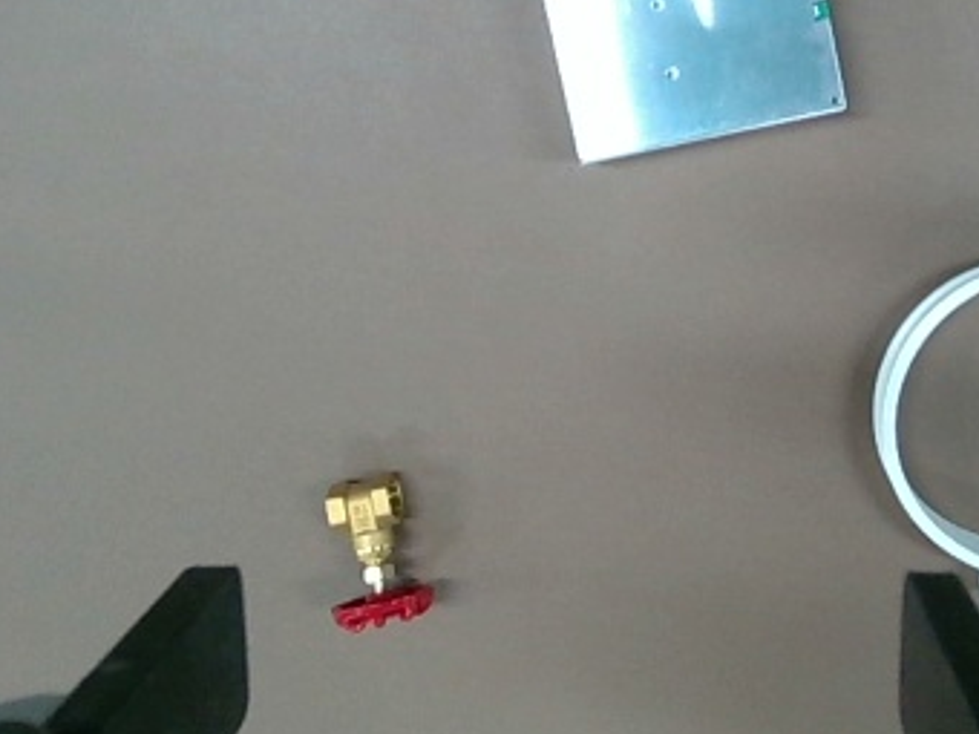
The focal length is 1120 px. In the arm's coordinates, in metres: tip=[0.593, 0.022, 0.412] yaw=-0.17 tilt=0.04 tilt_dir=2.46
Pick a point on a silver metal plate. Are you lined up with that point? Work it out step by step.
Silver metal plate: at (686, 33)
Going straight down, the gripper lands at: (649, 274)
Error right in the picture ≈ 0.020 m
Error up in the picture ≈ 0.120 m
Picture right, in the arm's axes = (cos(yaw), sin(yaw)) = (cos(-0.17), sin(-0.17)) = (0.986, -0.169)
Picture up, in the arm's axes = (-sin(yaw), cos(yaw)) = (0.169, 0.986)
Move = error right · picture right + error up · picture up = 0.020 · (0.986, -0.169) + 0.120 · (0.169, 0.986) = (0.040, 0.115) m
New position = tip + move = (0.593, 0.022) + (0.040, 0.115) = (0.633, 0.137) m
Length of the move = √(0.040² + 0.115²) = 0.122 m
Lined up (within 0.02 m)? 0.122 ≥ 0.02, so no
